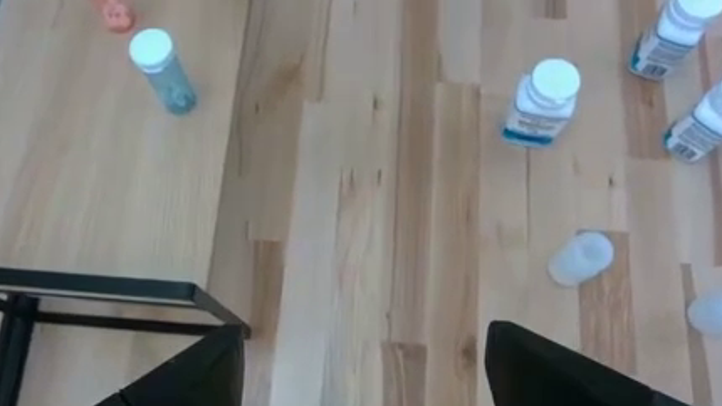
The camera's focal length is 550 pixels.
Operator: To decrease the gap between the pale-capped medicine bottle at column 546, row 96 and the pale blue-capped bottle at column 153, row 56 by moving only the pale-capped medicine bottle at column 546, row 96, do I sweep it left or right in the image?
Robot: Left
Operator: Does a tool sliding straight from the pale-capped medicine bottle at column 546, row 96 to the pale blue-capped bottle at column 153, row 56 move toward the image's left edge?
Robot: Yes
